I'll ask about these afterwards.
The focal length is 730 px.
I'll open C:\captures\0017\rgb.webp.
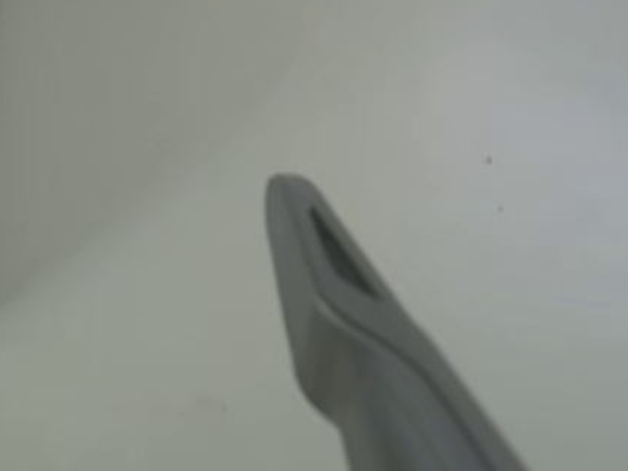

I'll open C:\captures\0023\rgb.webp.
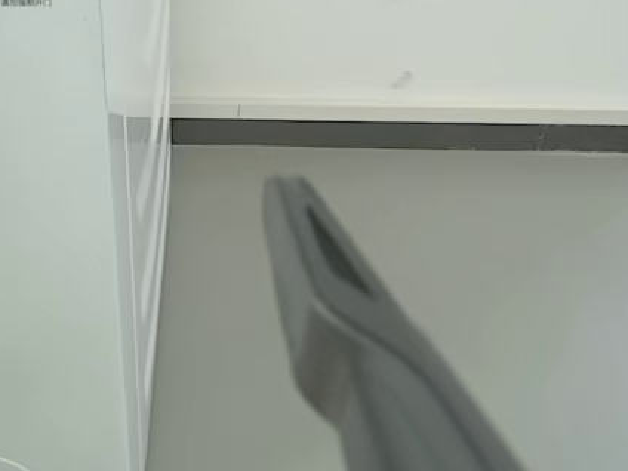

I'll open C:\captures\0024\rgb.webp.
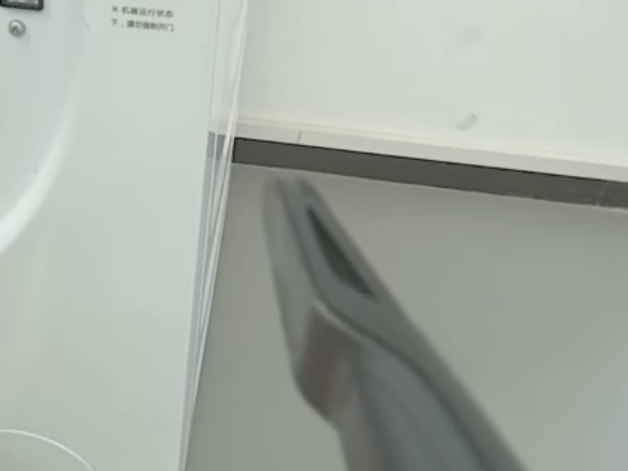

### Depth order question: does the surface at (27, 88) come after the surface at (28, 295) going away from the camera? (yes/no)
No.

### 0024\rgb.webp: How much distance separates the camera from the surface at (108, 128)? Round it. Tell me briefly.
36 cm from the camera.

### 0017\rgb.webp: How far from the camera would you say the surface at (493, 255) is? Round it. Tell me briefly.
About 65 cm from the camera.

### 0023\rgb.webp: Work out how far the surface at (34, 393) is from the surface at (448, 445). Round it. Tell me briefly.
Around 43 cm, point to point.

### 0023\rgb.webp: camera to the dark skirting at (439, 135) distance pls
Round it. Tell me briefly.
108 cm or so.

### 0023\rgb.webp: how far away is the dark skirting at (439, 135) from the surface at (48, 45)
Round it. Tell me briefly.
They're about 83 cm apart.

